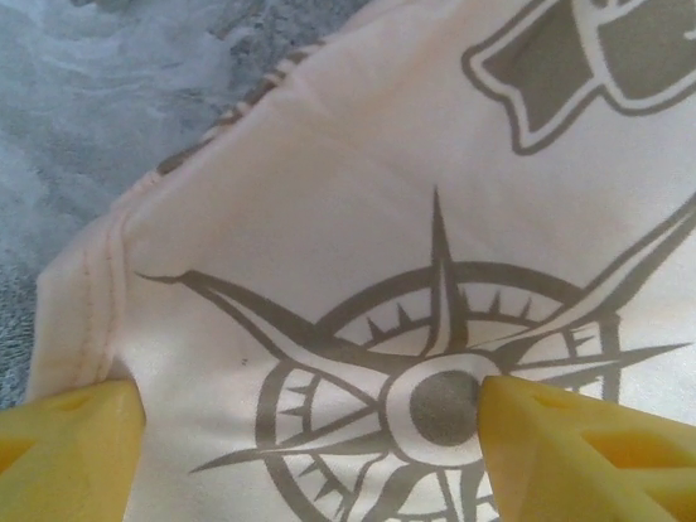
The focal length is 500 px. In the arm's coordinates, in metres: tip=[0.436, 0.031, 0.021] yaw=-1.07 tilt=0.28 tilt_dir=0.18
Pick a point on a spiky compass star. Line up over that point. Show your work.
Spiky compass star: pixel (388, 439)
Where the gripper would land: (305, 405)
Error right in the picture ~ 0.016 m
Error up in the picture ~ -0.009 m
Picture right, in the arm's axes = (cos(yaw), sin(yaw)) = (cos(-1.07), sin(-1.07)) = (0.480, -0.877)
Picture up, in the arm's axes = (-sin(yaw), cos(yaw)) = (0.877, 0.480)
Move = error right * picture right + error up * picture up = 0.016 * (0.480, -0.877) + (-0.009) * (0.877, 0.480) = (0.000, -0.018) m
Goal = tip + move = (0.436, 0.031) + (0.000, -0.018) = (0.436, 0.013) m
Distance to move = sqrt(0.000**2 + (-0.018)**2) = 0.018 m
Lined up before moving (within 0.02 m)? 0.018 < 0.02, so yes
